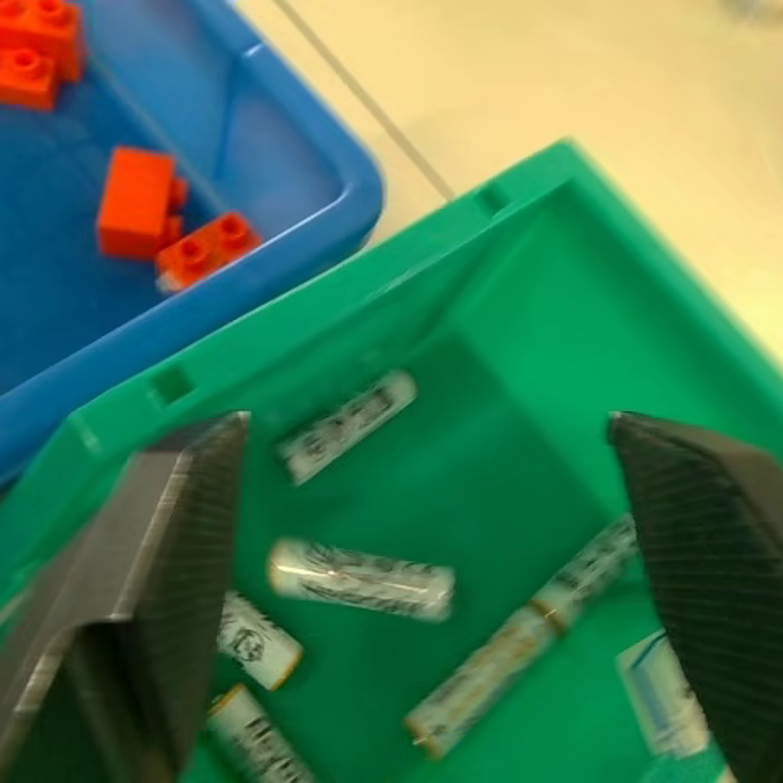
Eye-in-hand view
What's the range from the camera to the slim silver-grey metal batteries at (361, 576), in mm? 195
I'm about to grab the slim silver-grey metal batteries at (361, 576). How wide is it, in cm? 1.6
